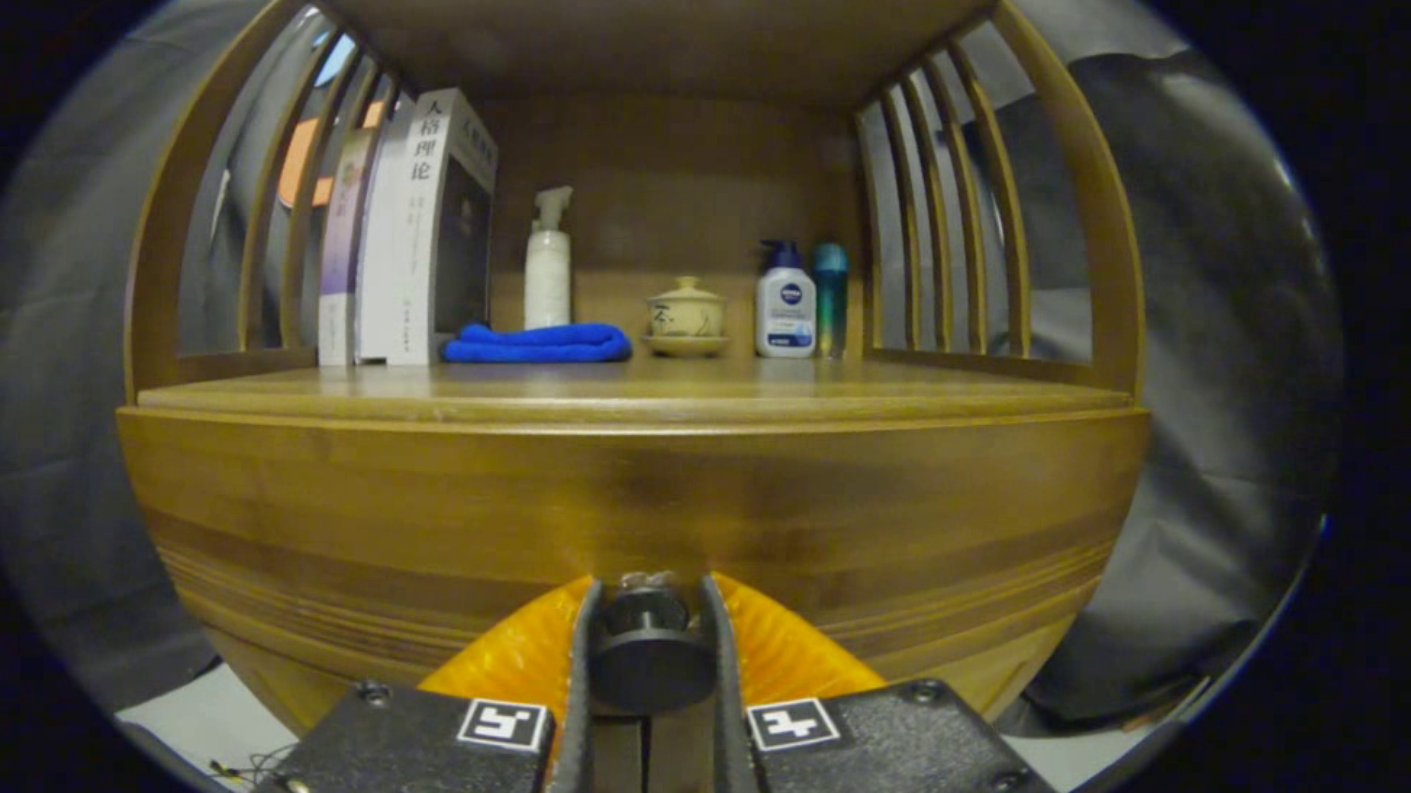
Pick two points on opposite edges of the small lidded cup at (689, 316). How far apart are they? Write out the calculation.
Physical span ~ 6.7 cm
Edge pixels: (650, 316), (724, 316)
Span in the image = 724 - 650 = 74 px
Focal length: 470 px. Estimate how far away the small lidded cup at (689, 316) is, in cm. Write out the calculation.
Depth = focal length * physical span / span in the image = 470 * 6.7 / 74 = 42.6 cm
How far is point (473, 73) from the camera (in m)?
0.35
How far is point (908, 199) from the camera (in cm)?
37.2
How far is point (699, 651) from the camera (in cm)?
9.8
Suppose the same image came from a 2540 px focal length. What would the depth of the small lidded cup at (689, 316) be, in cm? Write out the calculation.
Depth = focal length * physical span / span in the image = 2540 * 6.7 / 74 = 230.0 cm
